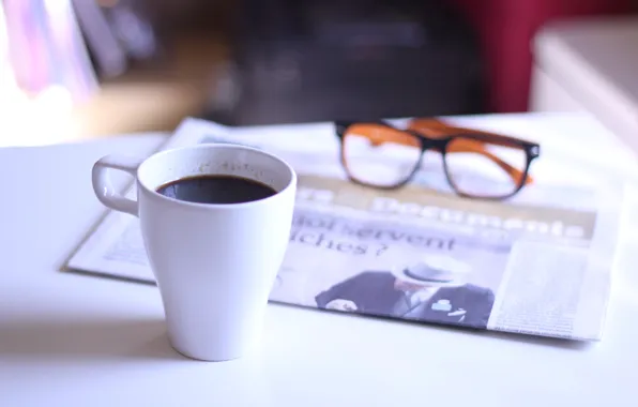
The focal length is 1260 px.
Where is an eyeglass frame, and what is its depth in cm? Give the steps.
Pixel: (443, 148)
Opposite edges: (340, 146), (537, 156)
Size in the image = sqrt((537 - 340)**2 + (156 - 146)**2) = 197 px
True size ~ 14.0 cm
Distance from the camera = focal length * true size / size in the image = 1260 * 14.0 / 197 = 89.5 cm
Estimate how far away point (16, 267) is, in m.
0.77
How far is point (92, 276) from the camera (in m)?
0.77
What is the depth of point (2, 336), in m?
0.71
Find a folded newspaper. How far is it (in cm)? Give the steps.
Pixel: (410, 243)
Opposite edges: (110, 213), (607, 273)
Size in the image = sqrt((607 - 110)**2 + (273 - 213)**2) = 501 px
True size ~ 31.8 cm
Distance from the camera = focal length * true size / size in the image = 1260 * 31.8 / 501 = 80.0 cm
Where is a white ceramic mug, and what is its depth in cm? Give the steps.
Pixel: (209, 242)
Opposite edges: (181, 148), (239, 356)
Size in the image = sqrt((239 - 181)**2 + (356 - 148)**2) = 216 px
True size ~ 11.6 cm
Distance from the camera = focal length * true size / size in the image = 1260 * 11.6 / 216 = 67.7 cm
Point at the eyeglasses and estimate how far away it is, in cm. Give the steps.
Pixel: (455, 149)
Opposite edges: (342, 147), (528, 166)
Size in the image = sqrt((528 - 342)**2 + (166 - 147)**2) = 187 px
True size ~ 13.6 cm
Distance from the camera = focal length * true size / size in the image = 1260 * 13.6 / 187 = 91.6 cm
